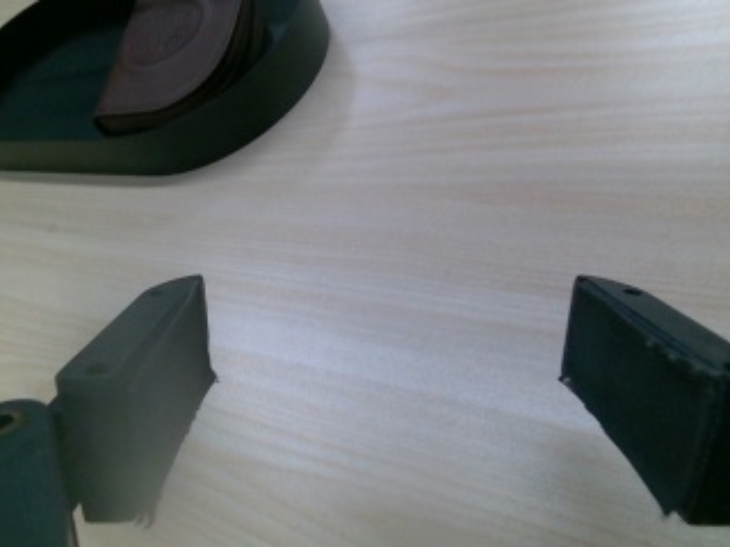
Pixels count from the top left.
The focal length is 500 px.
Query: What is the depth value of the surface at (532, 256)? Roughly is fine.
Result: 17 centimetres
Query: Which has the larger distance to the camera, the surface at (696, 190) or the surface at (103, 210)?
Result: The surface at (103, 210)
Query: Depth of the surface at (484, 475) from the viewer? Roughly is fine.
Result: 14 centimetres
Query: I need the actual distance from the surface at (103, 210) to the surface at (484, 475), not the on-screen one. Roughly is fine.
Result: 23 centimetres
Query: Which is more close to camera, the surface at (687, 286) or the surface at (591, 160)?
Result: The surface at (687, 286)
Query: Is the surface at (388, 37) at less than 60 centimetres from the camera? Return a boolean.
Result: True
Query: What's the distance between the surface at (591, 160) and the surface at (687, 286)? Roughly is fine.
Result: 6 centimetres
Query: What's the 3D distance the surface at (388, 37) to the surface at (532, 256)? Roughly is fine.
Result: 15 centimetres
